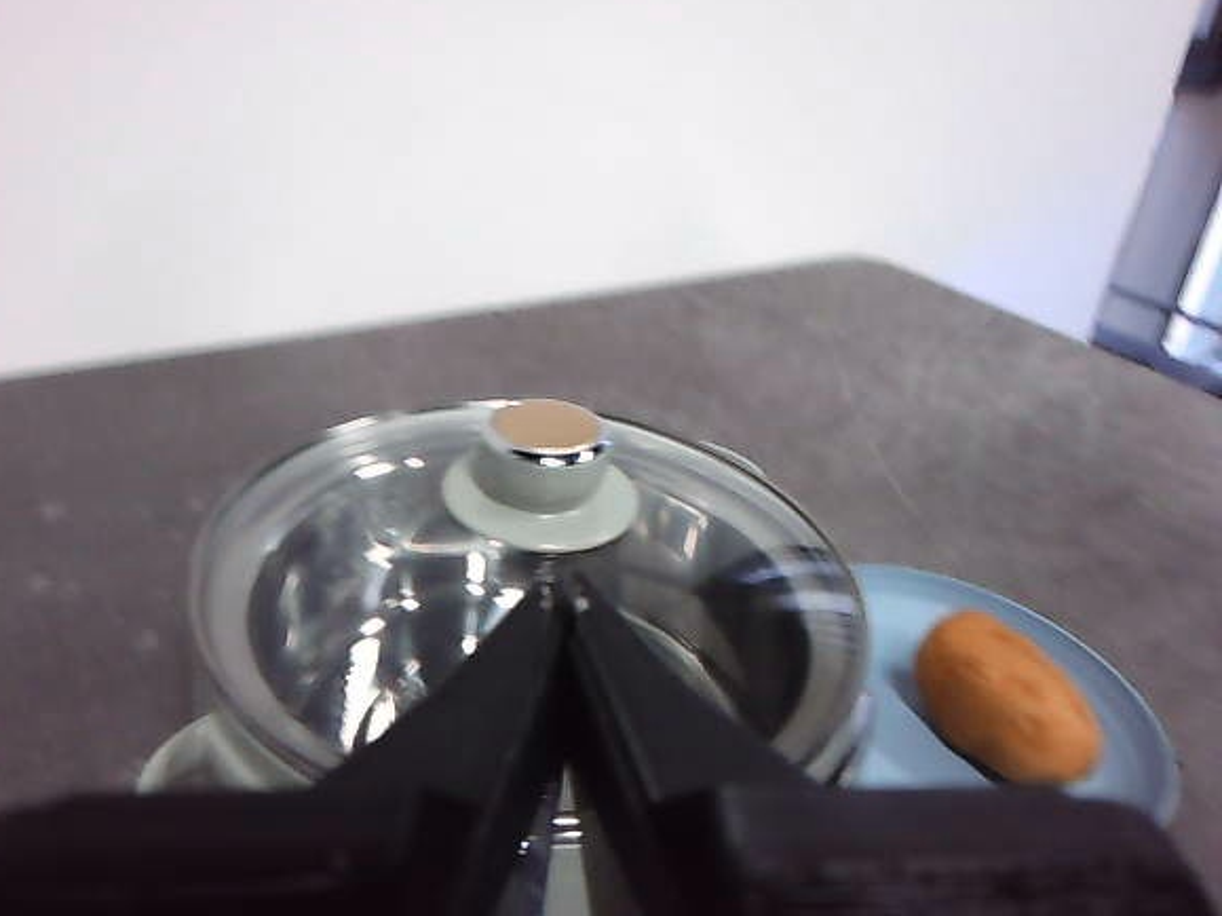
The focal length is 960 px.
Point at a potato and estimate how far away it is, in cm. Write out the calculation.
Pixel: (1007, 697)
Endpoints: (961, 751), (1052, 659)
Apparent size = √((1052 − 961)² + (751 − 659)²) = 129 px
Real size ≈ 6.1 cm
Depth = focal length × real size / apparent size = 960 × 6.1 / 129 = 45.4 cm
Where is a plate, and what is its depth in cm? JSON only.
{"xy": [1115, 697], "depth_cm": 49.6}
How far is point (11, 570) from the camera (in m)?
0.534
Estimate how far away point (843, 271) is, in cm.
116.1
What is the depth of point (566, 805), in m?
0.255
